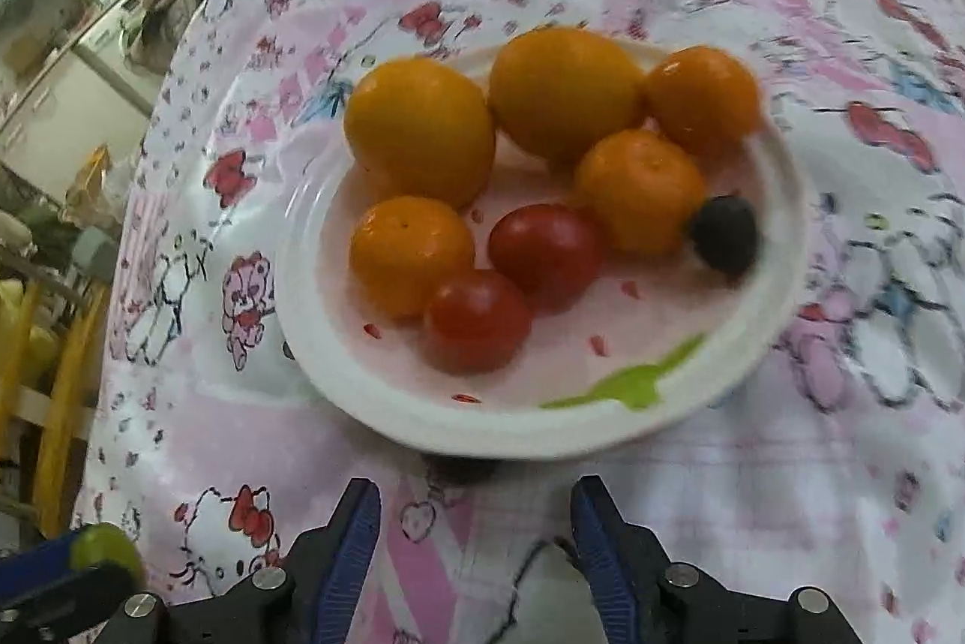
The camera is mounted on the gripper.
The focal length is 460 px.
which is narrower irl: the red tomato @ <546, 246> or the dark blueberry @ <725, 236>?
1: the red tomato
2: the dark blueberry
2

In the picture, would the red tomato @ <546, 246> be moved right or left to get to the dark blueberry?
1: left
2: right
2

